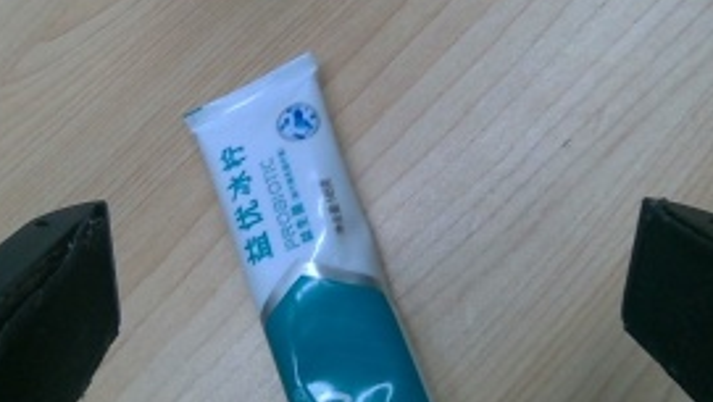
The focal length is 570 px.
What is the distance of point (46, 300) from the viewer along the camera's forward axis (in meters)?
0.069

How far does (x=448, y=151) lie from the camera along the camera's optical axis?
0.555 feet

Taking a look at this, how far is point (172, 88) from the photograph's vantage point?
19.3 cm

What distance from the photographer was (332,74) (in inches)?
7.14

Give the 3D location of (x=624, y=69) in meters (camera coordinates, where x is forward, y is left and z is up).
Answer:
(0.163, -0.074, 0.036)

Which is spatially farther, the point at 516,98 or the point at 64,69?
the point at 64,69

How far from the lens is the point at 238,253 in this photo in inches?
6.31

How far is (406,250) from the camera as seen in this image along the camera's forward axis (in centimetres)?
16.6

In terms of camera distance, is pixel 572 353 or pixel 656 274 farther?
pixel 572 353

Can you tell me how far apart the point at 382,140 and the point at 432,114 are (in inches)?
0.66

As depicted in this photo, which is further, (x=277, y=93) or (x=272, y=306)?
(x=277, y=93)

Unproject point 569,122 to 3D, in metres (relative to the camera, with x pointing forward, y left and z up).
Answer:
(0.164, -0.059, 0.022)

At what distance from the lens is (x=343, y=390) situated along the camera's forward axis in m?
0.142

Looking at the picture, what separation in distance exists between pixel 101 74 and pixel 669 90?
18.3 cm

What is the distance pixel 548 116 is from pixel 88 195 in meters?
0.152

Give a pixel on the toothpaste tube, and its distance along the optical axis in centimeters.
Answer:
(330, 298), 14.9 centimeters

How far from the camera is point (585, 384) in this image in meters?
0.151

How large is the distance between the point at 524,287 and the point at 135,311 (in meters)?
0.120
